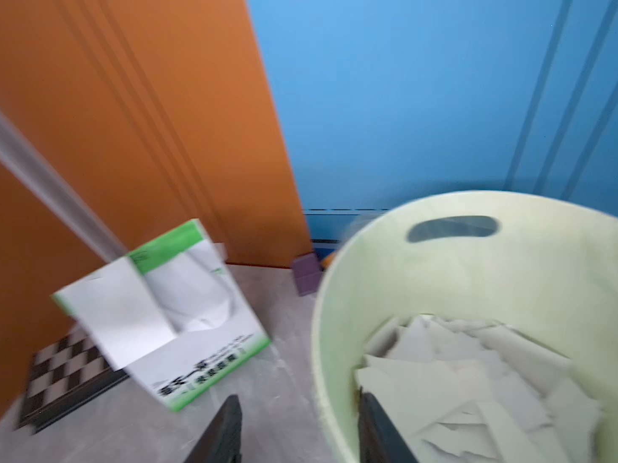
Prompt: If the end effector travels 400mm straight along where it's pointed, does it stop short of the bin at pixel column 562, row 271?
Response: No.

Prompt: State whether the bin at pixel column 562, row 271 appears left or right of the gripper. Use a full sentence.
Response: To reach the bin at pixel column 562, row 271, the hand has to go right.

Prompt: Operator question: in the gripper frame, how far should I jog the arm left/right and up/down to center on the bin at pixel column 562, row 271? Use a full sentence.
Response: The in-plane displacement from the gripper axis to the bin at pixel column 562, row 271 amounts to 244mm right and 50mm down.

